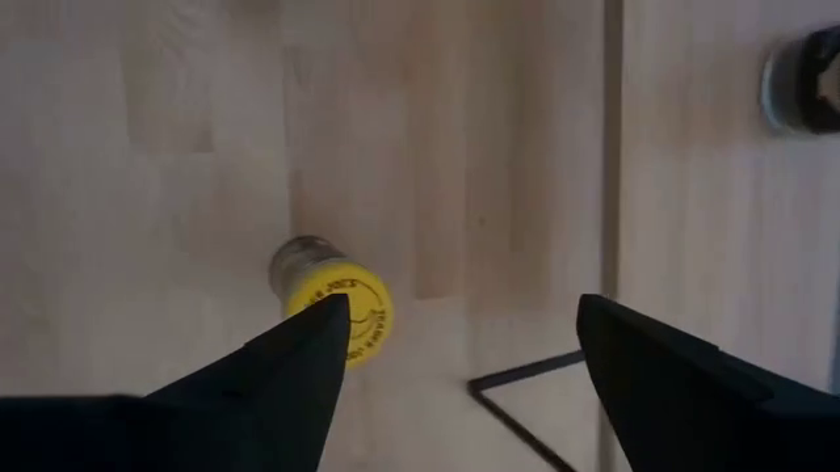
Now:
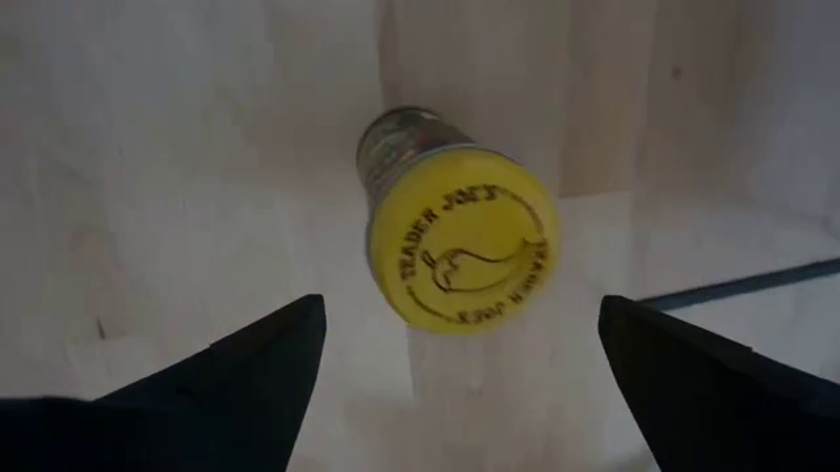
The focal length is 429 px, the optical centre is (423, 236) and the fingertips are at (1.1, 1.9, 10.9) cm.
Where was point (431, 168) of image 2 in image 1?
[320, 270]
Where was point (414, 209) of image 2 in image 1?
[311, 291]
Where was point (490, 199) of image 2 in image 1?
[352, 286]
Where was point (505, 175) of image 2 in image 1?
[361, 274]
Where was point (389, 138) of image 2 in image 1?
[295, 255]
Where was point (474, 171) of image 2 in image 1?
[344, 272]
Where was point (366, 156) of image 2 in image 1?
[278, 267]
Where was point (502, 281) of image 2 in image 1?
[361, 334]
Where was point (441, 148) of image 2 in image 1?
[327, 260]
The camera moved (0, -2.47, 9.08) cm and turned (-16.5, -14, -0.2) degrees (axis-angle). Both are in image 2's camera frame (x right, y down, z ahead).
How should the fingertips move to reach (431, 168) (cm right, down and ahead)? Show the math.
In image 1: (320, 270)
Lens distortion: small
With the camera's turn undone = (320, 270) rotated by (16.5, 14, 0.2) degrees = (427, 145)
Disparity in y = 145 - 168 = -23 px
Pixels from centre = 145 - 236 = -91 px
Depth = (focal length * move down - pixels from centre * move ahead) / disparity = (429 * (-2.47) - (-91) * 9.08) / (-23) = (-1059.63 - (-826.28)) / (-23) = -233.35 / (-23) = 10.1 cm
Right of the camera = (x - centre x) * depth / focal length = (431 - 423) * 10.1 / 429 = 0.2 cm
Down from the camera = (y - centre y) * depth / focal length = (168 - 236) * 10.1 / 429 = -1.6 cm
From the fingertips = (right, down, depth) - fingertips = (0.2, -1.6, 10.1) - (1.1, 1.9, 10.9) = (-0.9, -3.5, -0.8) cm
Is that point where the fingertips would close? no
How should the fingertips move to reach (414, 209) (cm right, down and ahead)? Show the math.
In image 1: (311, 291)
Lens distortion: small
With the camera's turn undone = (311, 291) rotated by (16.5, 14, 0.2) degrees = (419, 166)
Disparity in y = 166 - 209 = -43 px
Pixels from centre = 166 - 236 = -70 px
Depth = (focal length * move down - pixels from centre * move ahead) / disparity = (429 * (-2.47) - (-70) * 9.08) / (-43) = (-1059.63 - (-635.6)) / (-43) = -424.03 / (-43) = 9.9 cm
Right of the camera = (x - centre x) * depth / focal length = (414 - 423) * 9.9 / 429 = -0.2 cm
Down from the camera = (y - centre y) * depth / focal length = (209 - 236) * 9.9 / 429 = -0.6 cm
From the fingertips = (right, down, depth) - fingertips = (-0.2, -0.6, 9.9) - (1.1, 1.9, 10.9) = (-1.3, -2.5, -1.0) cm
Is that point where the fingertips would close? no
